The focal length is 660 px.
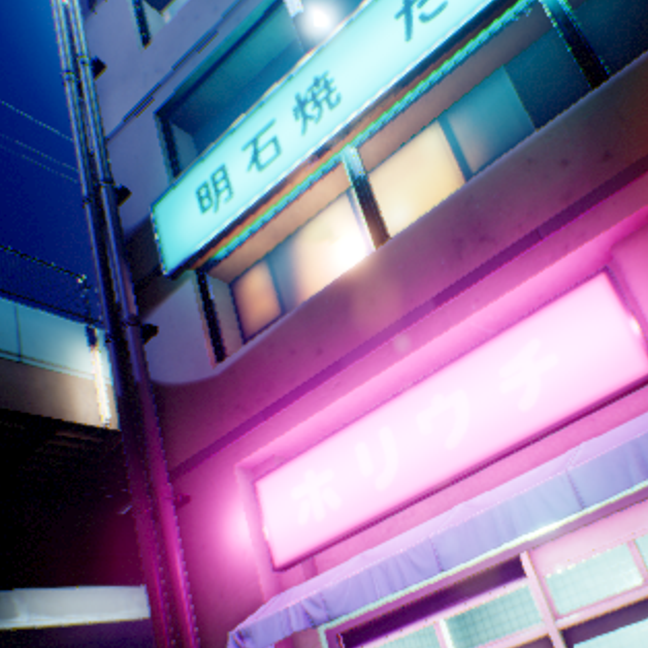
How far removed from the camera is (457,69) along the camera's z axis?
7.91m

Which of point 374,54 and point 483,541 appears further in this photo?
point 374,54

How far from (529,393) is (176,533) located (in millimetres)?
4533

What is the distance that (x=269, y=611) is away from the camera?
22.3ft

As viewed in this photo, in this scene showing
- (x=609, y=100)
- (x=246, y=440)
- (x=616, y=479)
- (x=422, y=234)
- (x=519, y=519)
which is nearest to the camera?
(x=616, y=479)

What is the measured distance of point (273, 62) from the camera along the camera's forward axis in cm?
1083

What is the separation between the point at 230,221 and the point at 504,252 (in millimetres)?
4009

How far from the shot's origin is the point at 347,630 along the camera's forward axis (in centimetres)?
676

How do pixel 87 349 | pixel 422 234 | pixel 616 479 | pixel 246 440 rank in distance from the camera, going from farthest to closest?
1. pixel 87 349
2. pixel 246 440
3. pixel 422 234
4. pixel 616 479

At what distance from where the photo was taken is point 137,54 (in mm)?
12066

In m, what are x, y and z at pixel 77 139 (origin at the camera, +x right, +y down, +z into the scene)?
(-3.77, -2.78, 11.77)

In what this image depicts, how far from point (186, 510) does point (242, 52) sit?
670 cm

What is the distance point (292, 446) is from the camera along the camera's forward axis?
7937mm

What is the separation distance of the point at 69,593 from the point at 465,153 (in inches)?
769

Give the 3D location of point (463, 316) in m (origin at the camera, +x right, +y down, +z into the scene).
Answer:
(1.40, -0.05, 6.51)

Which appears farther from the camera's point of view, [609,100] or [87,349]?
[87,349]

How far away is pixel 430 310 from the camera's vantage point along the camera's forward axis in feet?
22.3

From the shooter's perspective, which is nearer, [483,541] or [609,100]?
[483,541]

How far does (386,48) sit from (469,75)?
100 cm

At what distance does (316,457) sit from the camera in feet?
23.9

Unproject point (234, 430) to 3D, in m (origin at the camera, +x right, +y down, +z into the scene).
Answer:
(-1.05, 1.33, 8.14)

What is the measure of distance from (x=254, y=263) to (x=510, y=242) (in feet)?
14.2

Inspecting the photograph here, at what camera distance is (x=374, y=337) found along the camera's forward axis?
23.5 feet
